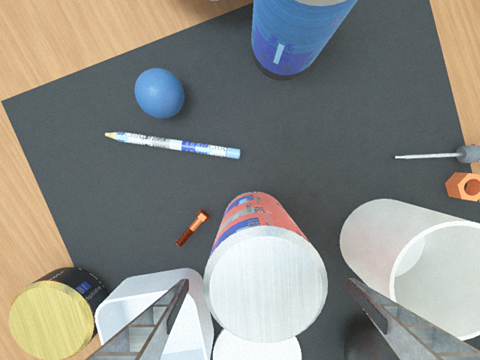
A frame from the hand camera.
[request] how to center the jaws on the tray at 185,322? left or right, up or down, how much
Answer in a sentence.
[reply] The move is 3.1 inches to the left and 4.3 inches down.
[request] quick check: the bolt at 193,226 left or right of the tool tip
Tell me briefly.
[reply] Hmm, left.
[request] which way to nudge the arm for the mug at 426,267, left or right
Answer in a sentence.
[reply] For the mug at 426,267, it's right.
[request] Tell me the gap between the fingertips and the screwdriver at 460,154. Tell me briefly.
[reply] 9.1 inches from the fingertips.
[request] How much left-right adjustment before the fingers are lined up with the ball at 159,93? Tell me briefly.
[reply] Just about 3.3 inches to the left.
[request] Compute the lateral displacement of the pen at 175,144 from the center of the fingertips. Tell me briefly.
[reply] 3.2 inches to the left, more or less.
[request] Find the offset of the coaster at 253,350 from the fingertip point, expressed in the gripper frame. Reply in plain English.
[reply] 0.1 inches to the left, 5.5 inches down and 4.2 inches forward from the fingertips.
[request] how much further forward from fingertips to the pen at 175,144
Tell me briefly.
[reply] 3.8 inches from the fingertips.
